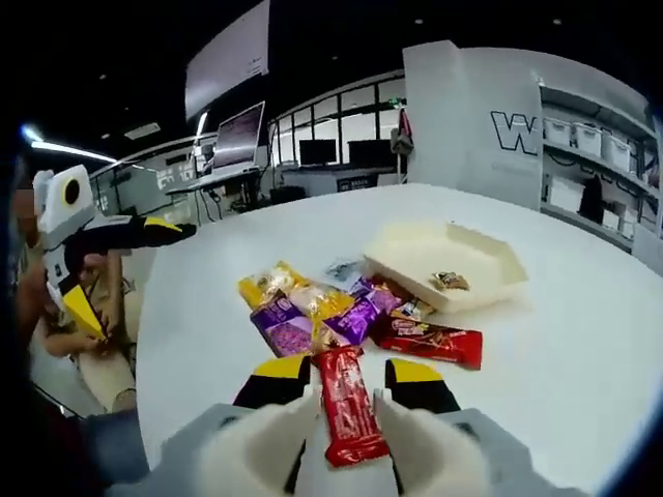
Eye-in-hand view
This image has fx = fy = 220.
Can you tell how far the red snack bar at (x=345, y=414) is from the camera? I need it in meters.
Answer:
0.104 m
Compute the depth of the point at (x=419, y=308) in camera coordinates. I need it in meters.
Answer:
0.190 m
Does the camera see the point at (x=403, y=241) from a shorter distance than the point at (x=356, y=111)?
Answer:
yep
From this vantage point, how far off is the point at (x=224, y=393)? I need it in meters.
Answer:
0.120 m
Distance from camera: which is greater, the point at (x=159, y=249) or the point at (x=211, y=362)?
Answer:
the point at (x=159, y=249)
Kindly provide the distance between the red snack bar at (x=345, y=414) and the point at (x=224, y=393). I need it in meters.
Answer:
0.090 m
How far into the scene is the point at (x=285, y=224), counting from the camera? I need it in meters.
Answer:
0.470 m
